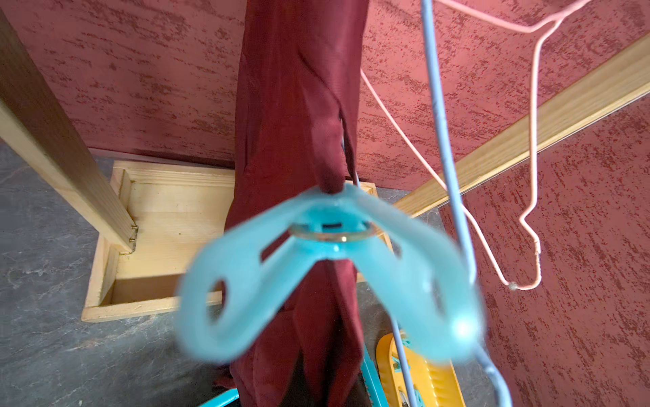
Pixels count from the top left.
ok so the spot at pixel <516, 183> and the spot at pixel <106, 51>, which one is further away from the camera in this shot spot at pixel <516, 183>
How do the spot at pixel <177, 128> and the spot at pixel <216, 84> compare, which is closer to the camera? spot at pixel <216, 84>
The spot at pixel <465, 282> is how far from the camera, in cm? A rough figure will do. 6
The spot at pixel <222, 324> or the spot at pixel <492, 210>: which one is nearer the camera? spot at pixel <222, 324>
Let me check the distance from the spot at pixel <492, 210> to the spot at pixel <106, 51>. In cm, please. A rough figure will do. 93
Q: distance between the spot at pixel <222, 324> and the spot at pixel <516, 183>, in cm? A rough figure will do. 83
